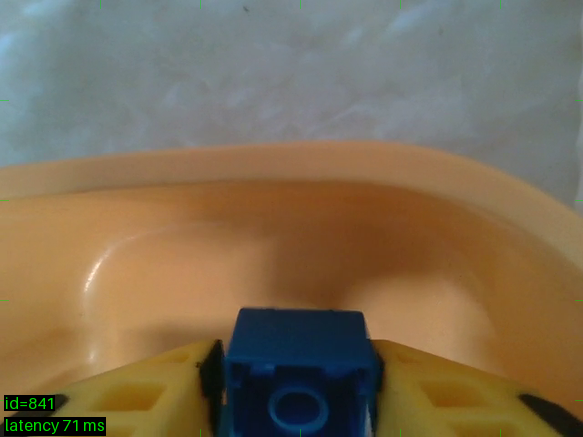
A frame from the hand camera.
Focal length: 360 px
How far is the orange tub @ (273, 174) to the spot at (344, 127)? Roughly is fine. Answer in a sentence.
The estimated distance from the spot at (344, 127) to the orange tub @ (273, 174) is 66 mm.
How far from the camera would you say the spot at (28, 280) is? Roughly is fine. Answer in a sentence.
The spot at (28, 280) has a depth from the camera of 118 mm.
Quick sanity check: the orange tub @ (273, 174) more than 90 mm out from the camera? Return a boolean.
false
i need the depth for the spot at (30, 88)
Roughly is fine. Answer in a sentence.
Along the camera's viewing axis, the spot at (30, 88) is 135 mm out.
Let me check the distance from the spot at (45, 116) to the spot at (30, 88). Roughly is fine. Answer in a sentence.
The spot at (45, 116) and the spot at (30, 88) sit about 12 mm from each other.
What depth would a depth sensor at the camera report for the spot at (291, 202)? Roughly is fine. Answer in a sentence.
From the lens, the spot at (291, 202) is about 114 mm away.
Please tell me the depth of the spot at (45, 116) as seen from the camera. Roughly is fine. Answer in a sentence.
From where the picture was taken, the spot at (45, 116) is about 135 mm away.
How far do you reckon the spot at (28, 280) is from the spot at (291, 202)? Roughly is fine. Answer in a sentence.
The distance separating the spot at (28, 280) and the spot at (291, 202) is roughly 91 mm.
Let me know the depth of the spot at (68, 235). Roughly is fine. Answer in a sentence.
Seen from the camera, the spot at (68, 235) lies at a depth of 121 mm.
